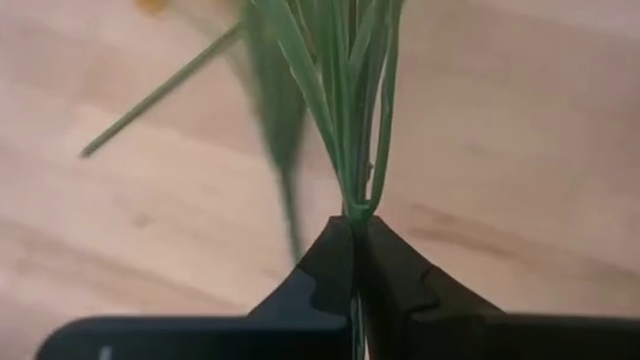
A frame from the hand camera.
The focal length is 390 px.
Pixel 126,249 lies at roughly twenty-seven centimetres from the camera.
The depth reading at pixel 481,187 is twenty-five centimetres.
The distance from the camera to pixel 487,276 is twenty-four centimetres.
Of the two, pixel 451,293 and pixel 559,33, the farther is pixel 559,33.
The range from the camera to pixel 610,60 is twenty-five centimetres.
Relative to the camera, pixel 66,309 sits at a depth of twenty-seven centimetres.
